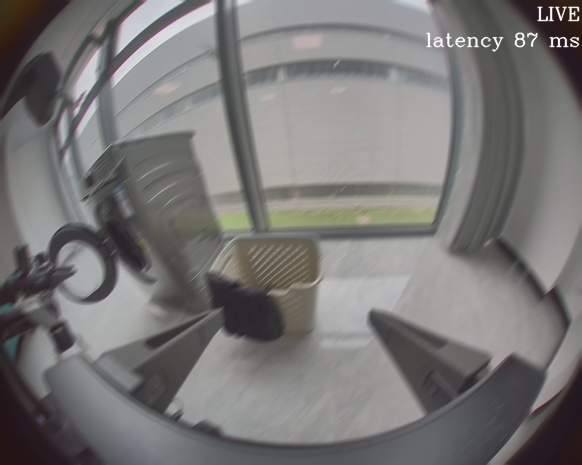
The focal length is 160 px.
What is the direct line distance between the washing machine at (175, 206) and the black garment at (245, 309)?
The direct distance between the washing machine at (175, 206) and the black garment at (245, 309) works out to 47.0 centimetres.

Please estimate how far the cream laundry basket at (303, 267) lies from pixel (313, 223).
Pixel (313, 223) lies at a distance from the cream laundry basket at (303, 267) of about 59.3 centimetres.

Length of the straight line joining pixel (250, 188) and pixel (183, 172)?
The distance separating pixel (250, 188) and pixel (183, 172) is roughly 44.1 centimetres.

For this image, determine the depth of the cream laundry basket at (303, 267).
From the lens, the cream laundry basket at (303, 267) is about 68.9 centimetres away.

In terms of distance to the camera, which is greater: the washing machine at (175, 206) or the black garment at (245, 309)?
In this photo, of the washing machine at (175, 206) and the black garment at (245, 309), the more distant one is the washing machine.

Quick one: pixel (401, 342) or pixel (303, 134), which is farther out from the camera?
Comparing how far pixel (303, 134) and pixel (401, 342) are from the camera, the farther is pixel (303, 134).

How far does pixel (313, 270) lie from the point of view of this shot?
From where the picture was taken, pixel (313, 270) is about 66.2 centimetres away.

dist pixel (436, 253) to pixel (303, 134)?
The straight-line distance between pixel (436, 253) and pixel (303, 134) is 121.5 centimetres.

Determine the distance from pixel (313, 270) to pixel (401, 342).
Pixel (313, 270) and pixel (401, 342) are 61.2 centimetres apart.

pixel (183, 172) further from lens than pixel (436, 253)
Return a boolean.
False

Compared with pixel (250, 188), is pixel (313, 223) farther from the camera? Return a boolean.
True

